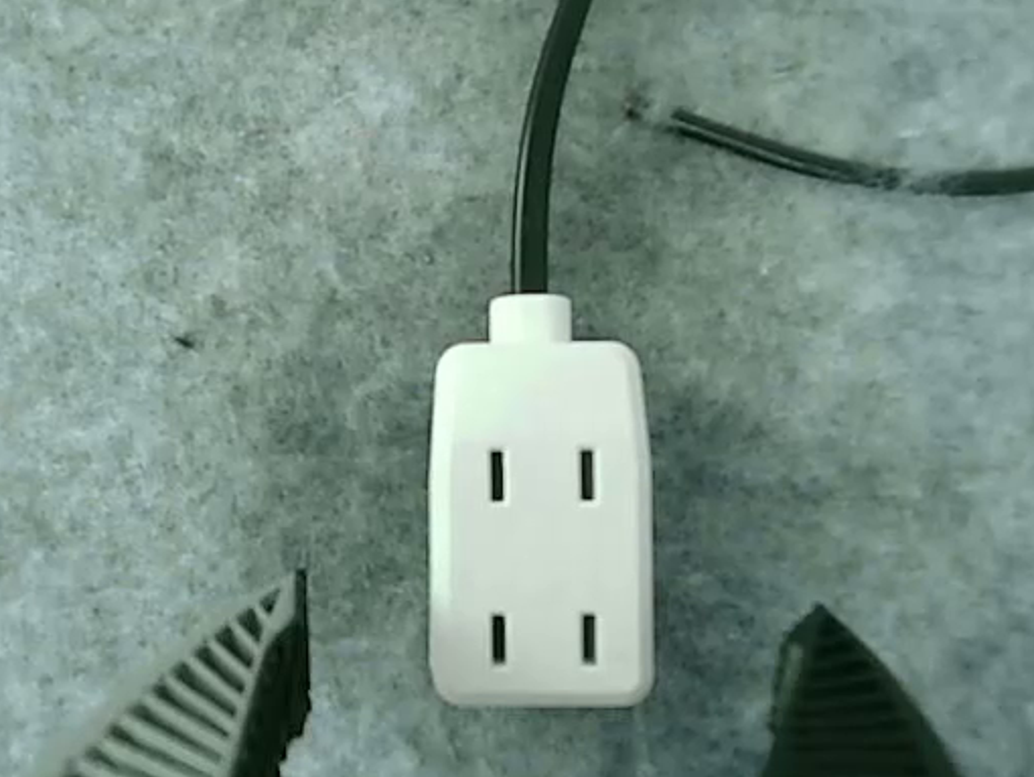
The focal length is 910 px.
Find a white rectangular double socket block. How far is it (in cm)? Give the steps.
Position in the image: (544, 465)
Opposite edges: (542, 295), (542, 704)
Apparent size = 704 - 295 = 409 px
Physical size ≈ 5.2 cm
Distance from the camera = focal length · physical size / apparent size = 910 · 5.2 / 409 = 11.6 cm
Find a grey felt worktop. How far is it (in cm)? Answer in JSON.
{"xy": [65, 266], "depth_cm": 14.5}
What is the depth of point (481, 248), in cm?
14.3
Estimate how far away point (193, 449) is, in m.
0.144
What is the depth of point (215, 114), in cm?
14.4
